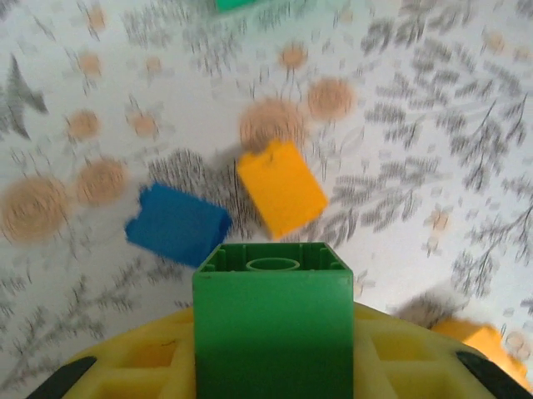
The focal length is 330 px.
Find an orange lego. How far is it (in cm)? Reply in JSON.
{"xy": [282, 187], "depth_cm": 15.7}
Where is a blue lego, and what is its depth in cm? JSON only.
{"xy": [176, 225], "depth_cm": 15.2}
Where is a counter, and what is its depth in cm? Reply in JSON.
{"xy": [433, 166], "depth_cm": 19.3}
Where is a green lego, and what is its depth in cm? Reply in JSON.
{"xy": [274, 312], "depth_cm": 6.3}
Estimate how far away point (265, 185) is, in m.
0.157
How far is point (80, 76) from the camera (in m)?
0.207
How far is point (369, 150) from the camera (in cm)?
19.5
